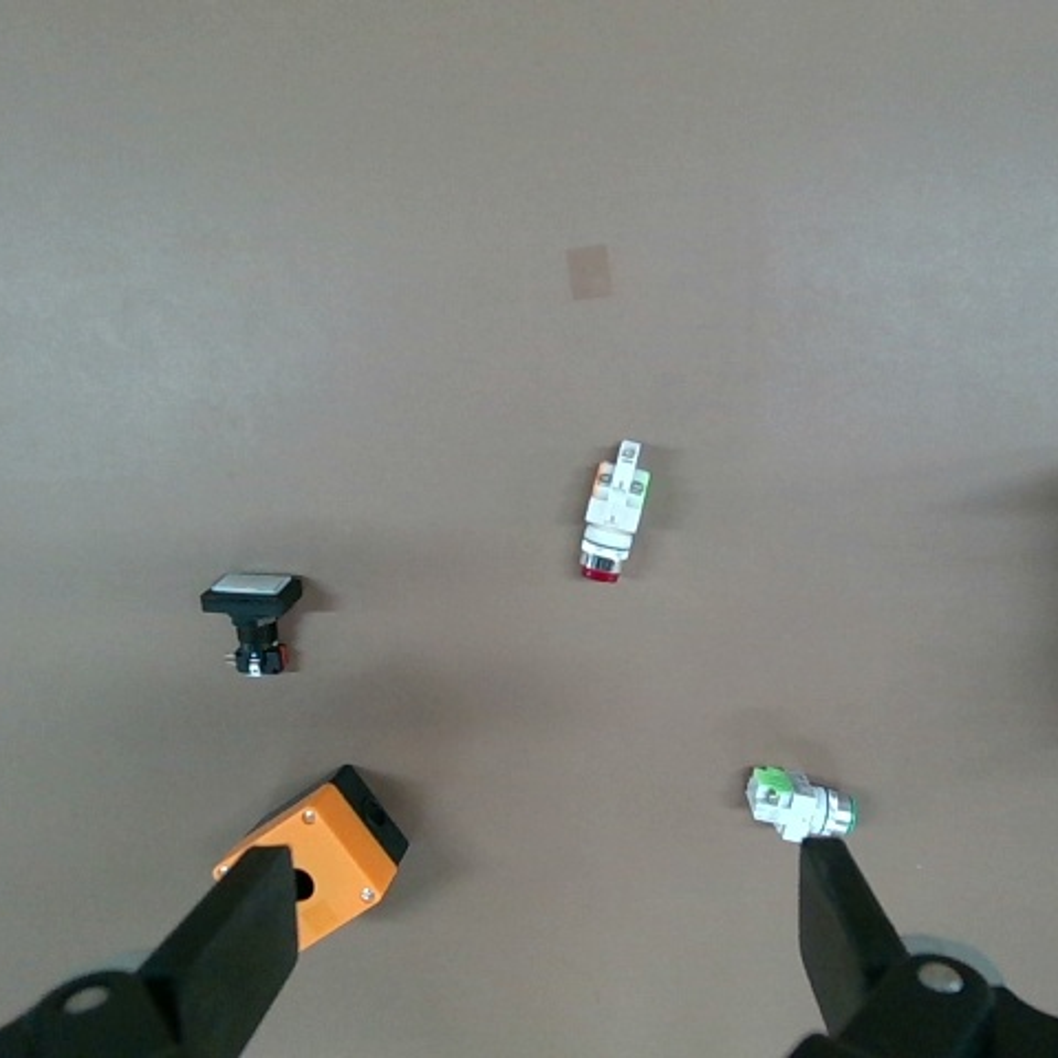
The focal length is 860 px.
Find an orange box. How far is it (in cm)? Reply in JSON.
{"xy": [314, 847], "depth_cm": 48.7}
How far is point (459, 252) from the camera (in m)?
0.50
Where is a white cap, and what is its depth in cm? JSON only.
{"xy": [250, 616], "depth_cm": 50.2}
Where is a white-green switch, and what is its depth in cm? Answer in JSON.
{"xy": [801, 801], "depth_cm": 50.6}
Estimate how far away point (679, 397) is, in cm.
50.5
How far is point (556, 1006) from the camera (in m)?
0.57
